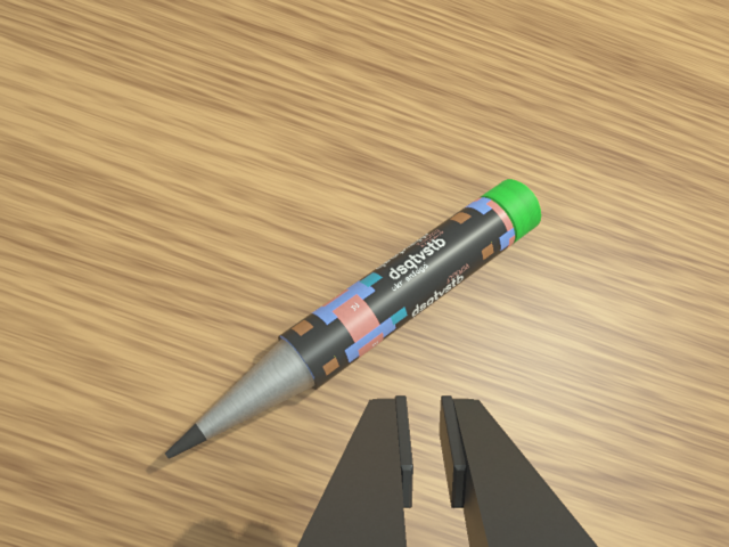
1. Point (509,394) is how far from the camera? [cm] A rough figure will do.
about 18 cm
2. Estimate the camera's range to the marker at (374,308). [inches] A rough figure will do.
about 7 in
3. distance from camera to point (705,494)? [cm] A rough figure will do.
about 18 cm
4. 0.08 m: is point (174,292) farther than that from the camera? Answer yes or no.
yes
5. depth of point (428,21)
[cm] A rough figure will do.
about 22 cm
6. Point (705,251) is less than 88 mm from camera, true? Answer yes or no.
no
